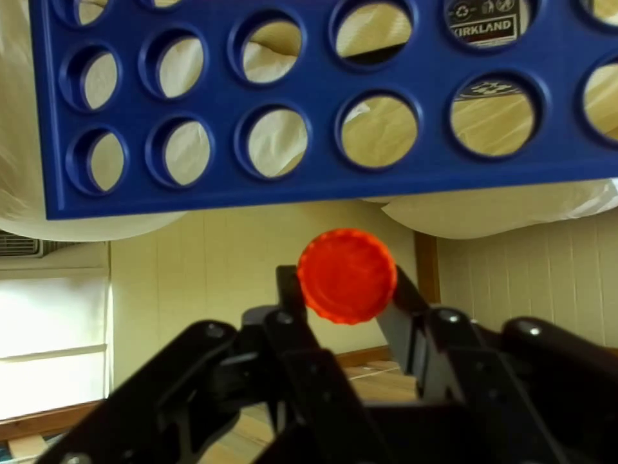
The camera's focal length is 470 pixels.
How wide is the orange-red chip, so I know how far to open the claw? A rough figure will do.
0.03 metres

